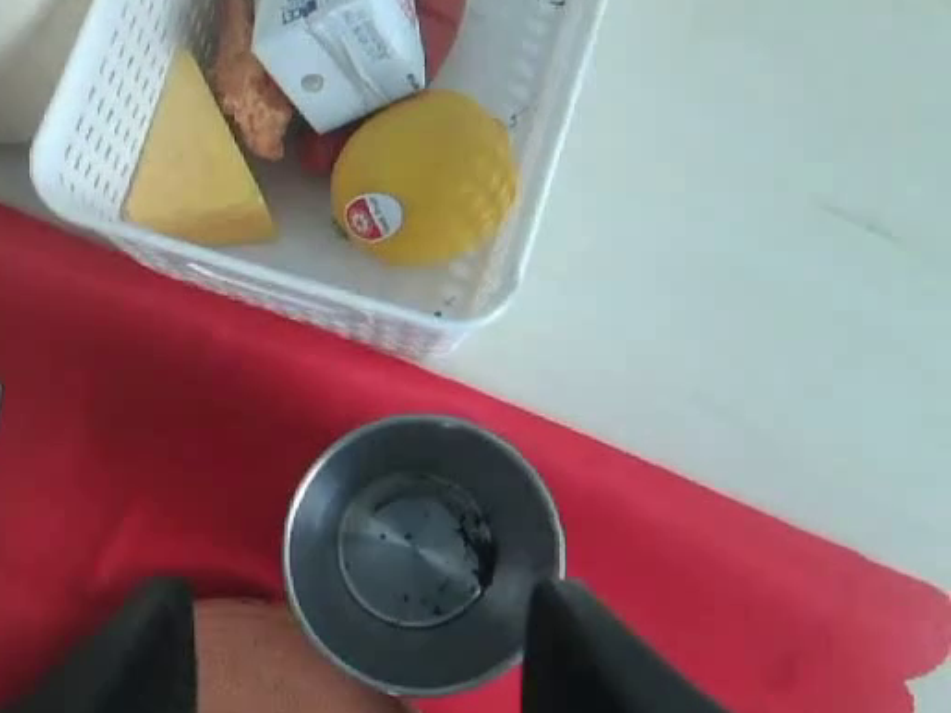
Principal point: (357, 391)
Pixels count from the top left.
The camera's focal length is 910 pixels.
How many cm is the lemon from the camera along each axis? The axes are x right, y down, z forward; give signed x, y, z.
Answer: (2.2, -6.9, 29.8)
